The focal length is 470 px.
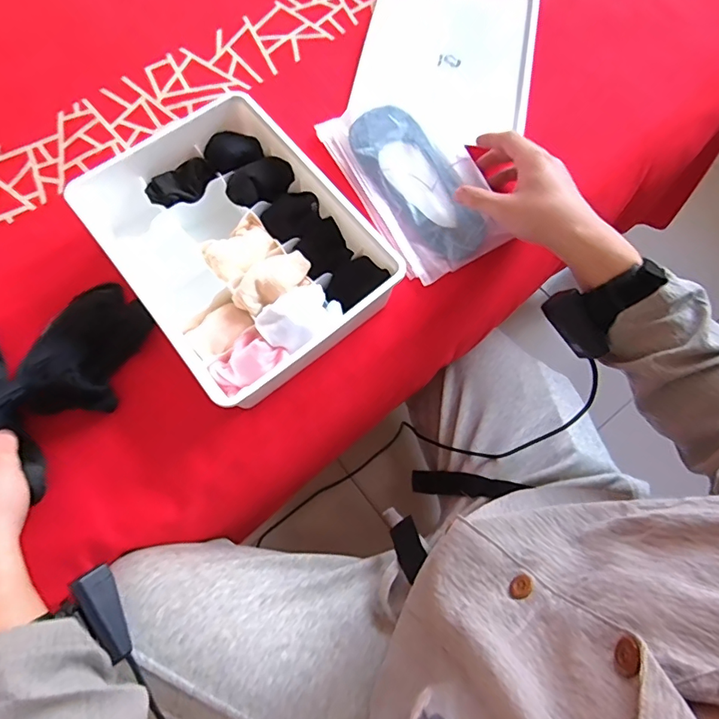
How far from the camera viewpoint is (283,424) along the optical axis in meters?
0.49

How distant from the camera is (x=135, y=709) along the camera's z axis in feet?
1.08

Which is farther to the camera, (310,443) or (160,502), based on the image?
(310,443)

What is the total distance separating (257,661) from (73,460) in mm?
250

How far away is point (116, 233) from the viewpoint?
1.679 feet

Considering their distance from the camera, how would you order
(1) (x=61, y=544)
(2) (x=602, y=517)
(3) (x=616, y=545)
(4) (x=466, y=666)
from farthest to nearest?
(1) (x=61, y=544)
(2) (x=602, y=517)
(3) (x=616, y=545)
(4) (x=466, y=666)

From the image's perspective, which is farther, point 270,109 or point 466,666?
point 270,109

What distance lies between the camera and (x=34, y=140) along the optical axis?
23.03 inches

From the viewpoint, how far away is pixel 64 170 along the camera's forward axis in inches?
22.29

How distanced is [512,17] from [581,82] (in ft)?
0.40

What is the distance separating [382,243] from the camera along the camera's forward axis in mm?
451

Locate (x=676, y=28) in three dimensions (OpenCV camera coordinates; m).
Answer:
(0.415, -0.433, 0.619)

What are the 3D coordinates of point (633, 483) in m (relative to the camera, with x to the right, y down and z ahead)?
(0.313, 0.141, 0.541)

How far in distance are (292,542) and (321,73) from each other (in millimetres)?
1033

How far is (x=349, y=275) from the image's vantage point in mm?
478

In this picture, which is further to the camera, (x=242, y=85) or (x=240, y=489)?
(x=242, y=85)

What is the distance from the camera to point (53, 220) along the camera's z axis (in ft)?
1.80

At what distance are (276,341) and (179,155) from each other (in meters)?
0.26

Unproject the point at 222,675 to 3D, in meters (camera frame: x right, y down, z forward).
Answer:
(-0.117, 0.269, 0.404)

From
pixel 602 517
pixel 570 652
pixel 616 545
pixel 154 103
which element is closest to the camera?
pixel 570 652

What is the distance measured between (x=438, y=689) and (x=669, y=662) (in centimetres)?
13.1

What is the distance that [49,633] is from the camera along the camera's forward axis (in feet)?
1.03

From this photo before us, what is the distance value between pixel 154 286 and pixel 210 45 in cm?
36.4
